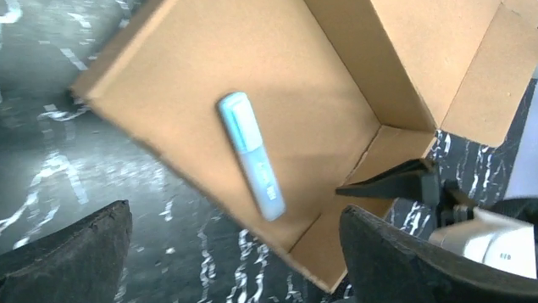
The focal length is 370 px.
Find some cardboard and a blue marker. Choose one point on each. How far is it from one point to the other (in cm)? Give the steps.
Cardboard: at (377, 52), depth ≈ 30.6 cm
Blue marker: at (235, 107), depth ≈ 27.7 cm
Offset across the image ≈ 13.0 cm
Depth offset = 30.6 - 27.7 = 2.9 cm
Total distance = √(offset across the image² + depth offset²) = √(13.0² + 2.9²) = 13.3 cm
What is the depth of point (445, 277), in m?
0.076
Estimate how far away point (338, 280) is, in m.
0.322
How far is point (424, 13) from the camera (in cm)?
30.8
